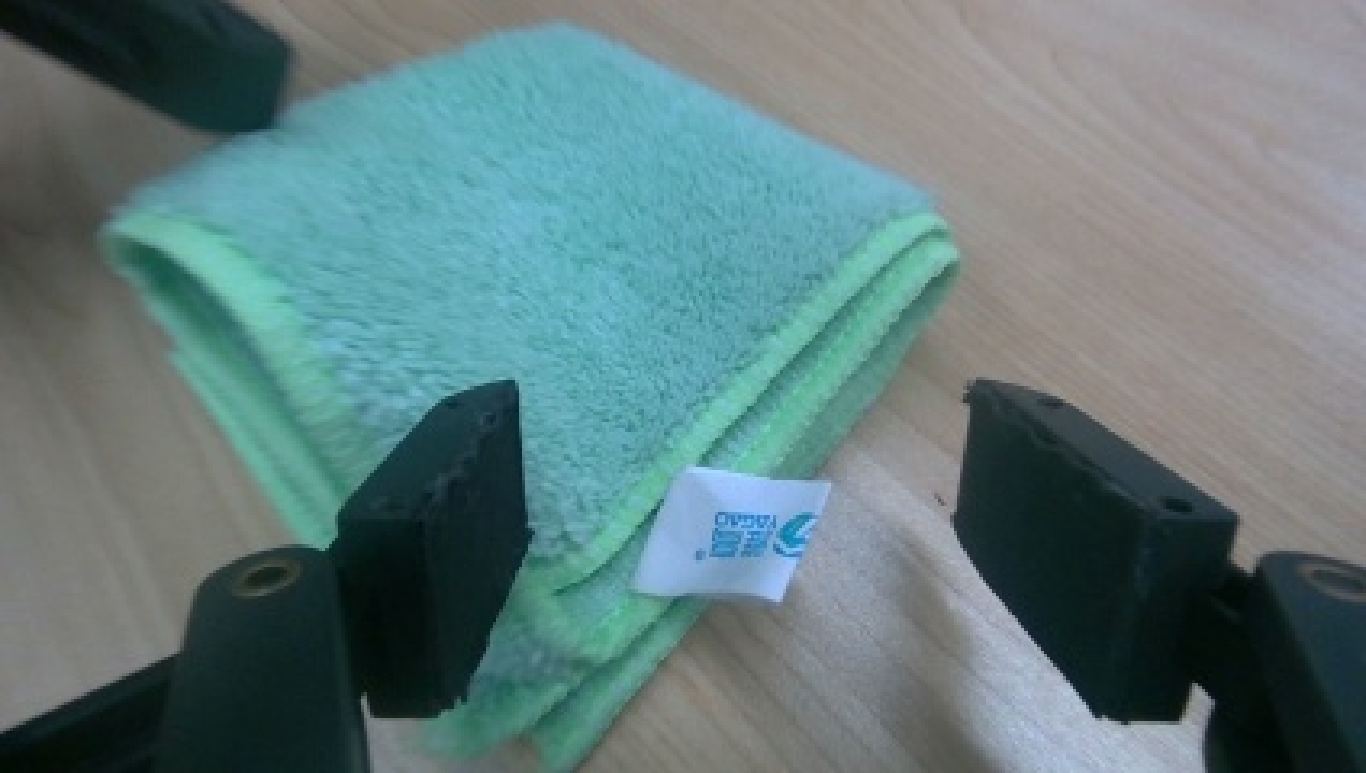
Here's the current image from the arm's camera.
(1) Who's farther from the camera here, the green towel or the white care label?
Solution: The green towel.
